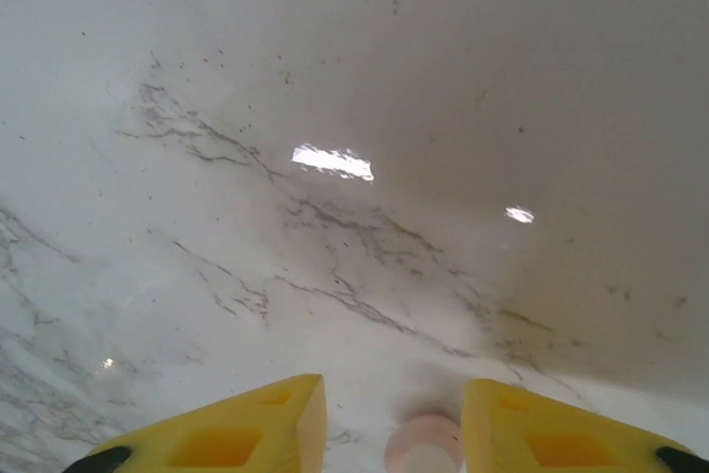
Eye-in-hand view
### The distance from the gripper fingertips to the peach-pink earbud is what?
Something like 0.024 m.

